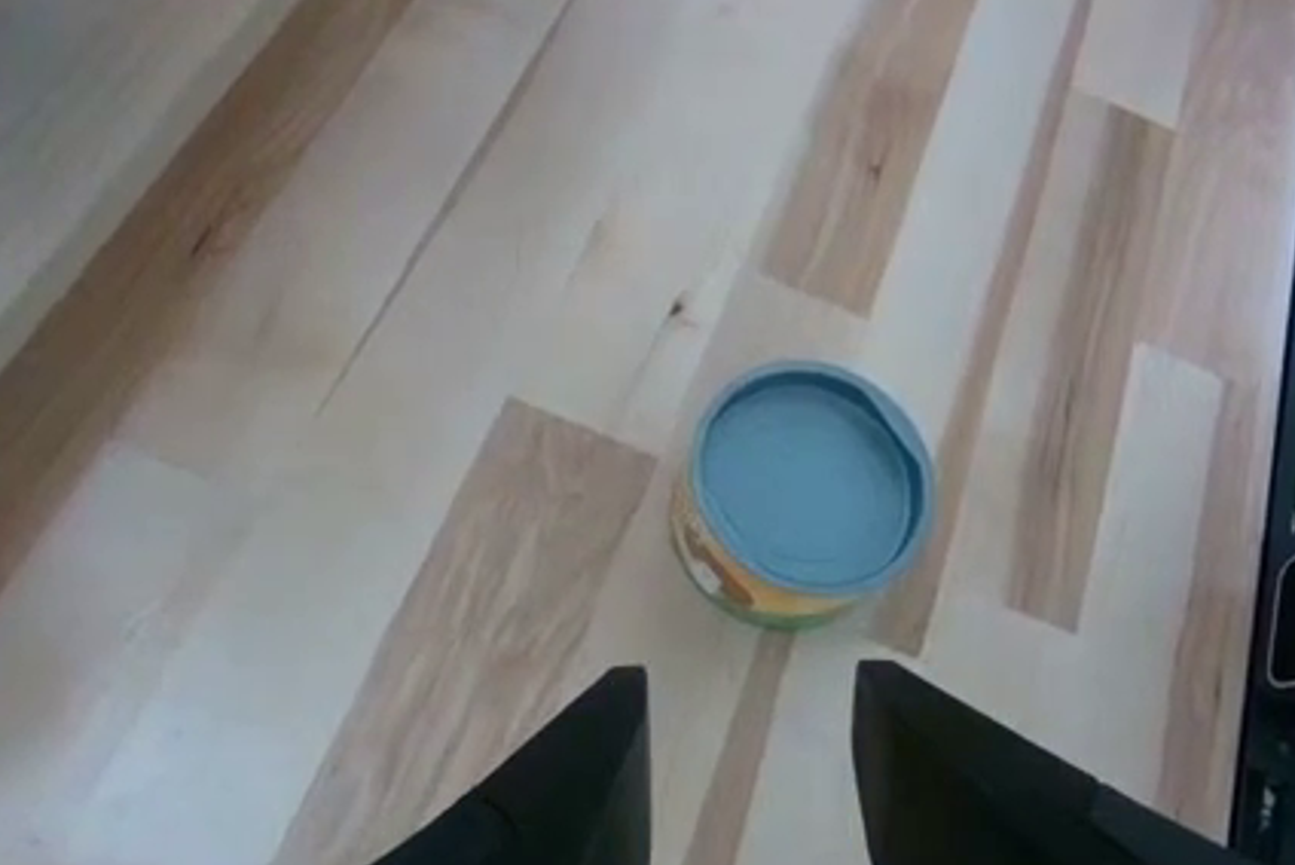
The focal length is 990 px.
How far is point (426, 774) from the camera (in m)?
0.240
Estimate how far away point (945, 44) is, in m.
0.365
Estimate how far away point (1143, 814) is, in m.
0.071
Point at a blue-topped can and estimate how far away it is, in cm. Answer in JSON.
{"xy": [804, 499], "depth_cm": 25.6}
